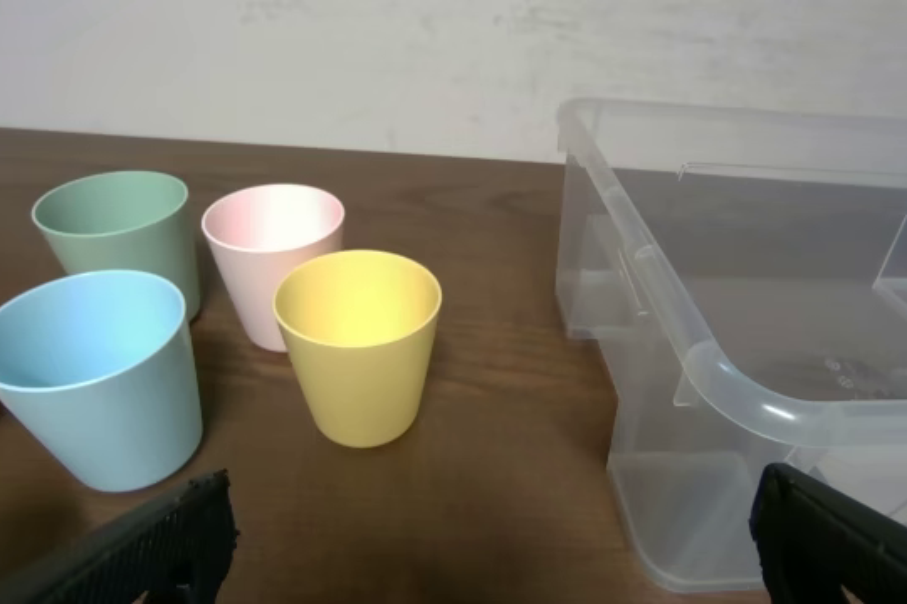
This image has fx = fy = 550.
<question>A guess about which side of the yellow cup at (356, 301) the blue cup at (81, 358) is on turned out incorrect. Which side was guessed, right or left?</question>
<answer>right</answer>
<question>Copying the photo's arrangement of the yellow cup at (356, 301) and the blue cup at (81, 358) onto a shelf, which side would the yellow cup at (356, 301) occupy, left or right?</question>
<answer>right</answer>
